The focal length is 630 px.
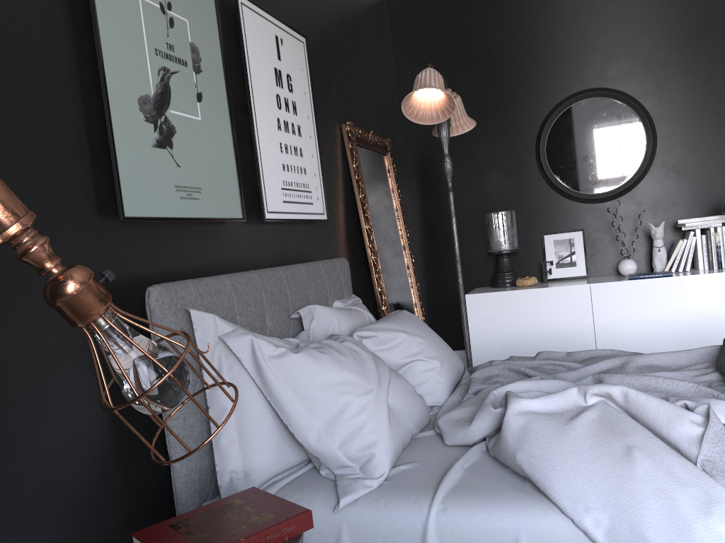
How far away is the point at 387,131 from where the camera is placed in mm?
5215

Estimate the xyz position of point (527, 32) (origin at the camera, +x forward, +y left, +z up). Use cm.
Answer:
(521, -137, 209)

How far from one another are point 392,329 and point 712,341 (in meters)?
2.76

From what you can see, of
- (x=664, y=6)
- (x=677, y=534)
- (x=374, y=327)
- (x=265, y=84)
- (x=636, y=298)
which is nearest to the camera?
(x=677, y=534)

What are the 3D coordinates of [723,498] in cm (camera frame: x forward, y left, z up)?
(154, -89, -53)

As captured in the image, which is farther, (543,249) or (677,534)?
(543,249)

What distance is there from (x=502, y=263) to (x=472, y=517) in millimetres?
3639

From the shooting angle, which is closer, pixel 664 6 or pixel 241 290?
pixel 241 290

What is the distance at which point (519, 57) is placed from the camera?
207 inches

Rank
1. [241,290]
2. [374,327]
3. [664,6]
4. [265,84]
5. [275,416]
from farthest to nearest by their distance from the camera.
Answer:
[664,6], [265,84], [374,327], [241,290], [275,416]

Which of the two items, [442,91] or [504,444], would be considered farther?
[442,91]

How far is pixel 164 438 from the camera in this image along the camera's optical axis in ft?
7.29

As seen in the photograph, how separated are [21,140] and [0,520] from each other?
1.02 metres

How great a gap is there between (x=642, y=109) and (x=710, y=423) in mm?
3864

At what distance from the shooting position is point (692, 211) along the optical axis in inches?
194

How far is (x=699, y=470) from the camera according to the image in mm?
1621

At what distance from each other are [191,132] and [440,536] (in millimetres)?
1728

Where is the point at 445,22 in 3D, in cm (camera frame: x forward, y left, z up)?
(542, -72, 226)

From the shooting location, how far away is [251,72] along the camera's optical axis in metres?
2.98

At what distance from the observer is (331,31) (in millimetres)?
4191

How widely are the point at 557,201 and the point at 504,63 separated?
1.25m

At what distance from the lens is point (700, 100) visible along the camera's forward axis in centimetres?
484

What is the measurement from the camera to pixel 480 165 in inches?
214
